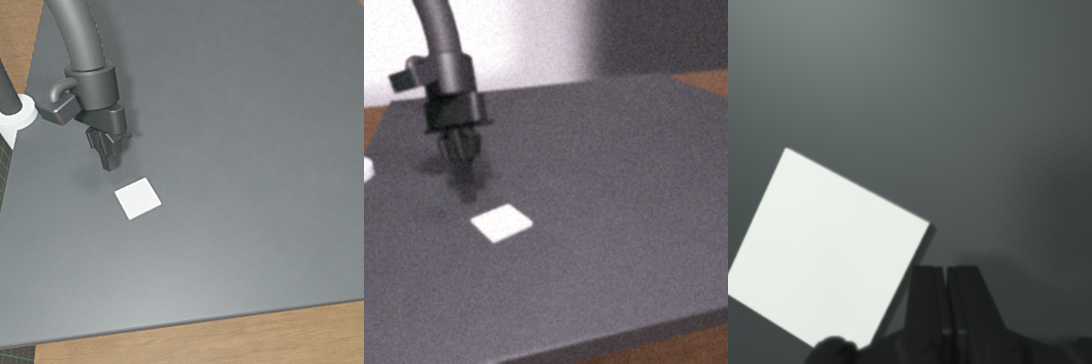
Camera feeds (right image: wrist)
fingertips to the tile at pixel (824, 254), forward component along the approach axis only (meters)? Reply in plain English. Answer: Ignoring sideways offset, the tile at pixel (824, 254) is ahead of the fingertips along the tool axis by 0.056 m.
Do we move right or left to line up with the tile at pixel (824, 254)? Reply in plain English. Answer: With respect to the fingers, the tile at pixel (824, 254) is located on the left.
